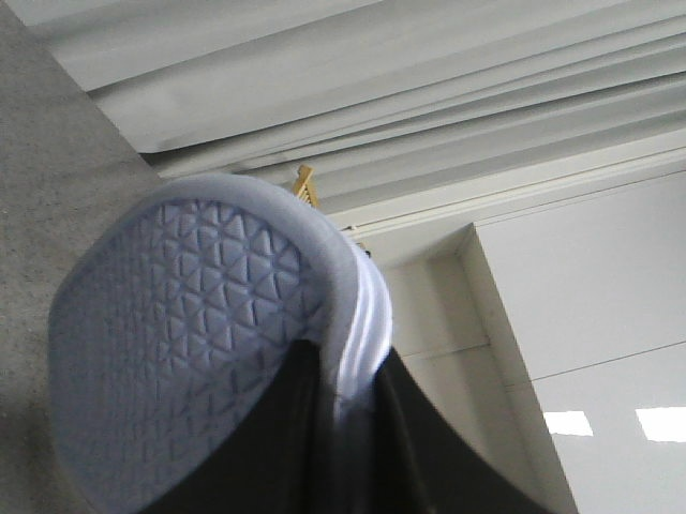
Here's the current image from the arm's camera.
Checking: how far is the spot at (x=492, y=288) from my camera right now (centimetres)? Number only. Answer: 156.8
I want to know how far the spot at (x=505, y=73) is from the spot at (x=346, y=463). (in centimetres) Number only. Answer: 91.6
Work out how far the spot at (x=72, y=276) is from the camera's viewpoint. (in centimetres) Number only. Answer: 18.7
